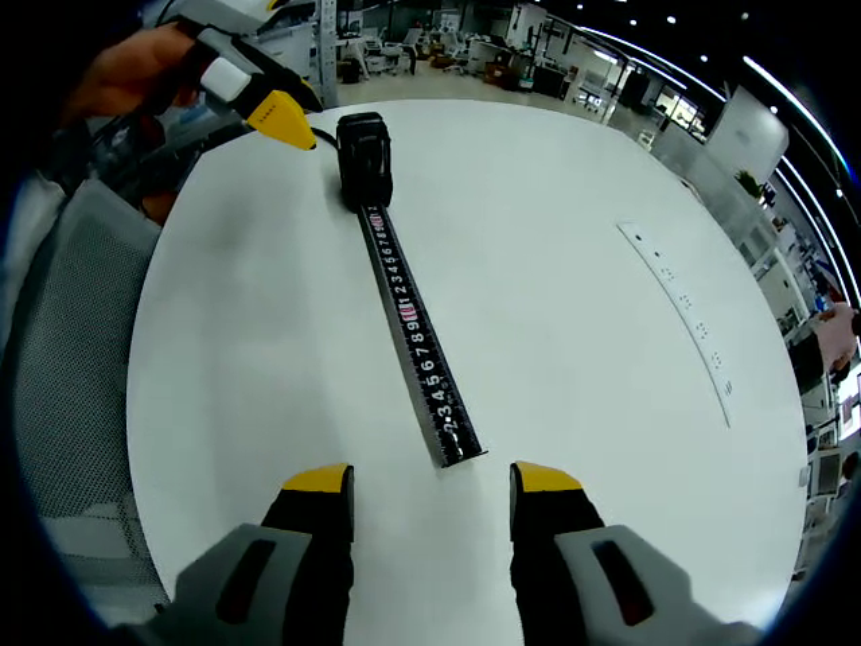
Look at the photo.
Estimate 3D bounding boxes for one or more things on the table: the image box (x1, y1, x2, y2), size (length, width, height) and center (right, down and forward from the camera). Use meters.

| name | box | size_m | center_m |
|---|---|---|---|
| black tape measure | [338, 113, 484, 467] | [0.272, 0.041, 0.078] | [-0.023, -0.051, 0.181] |

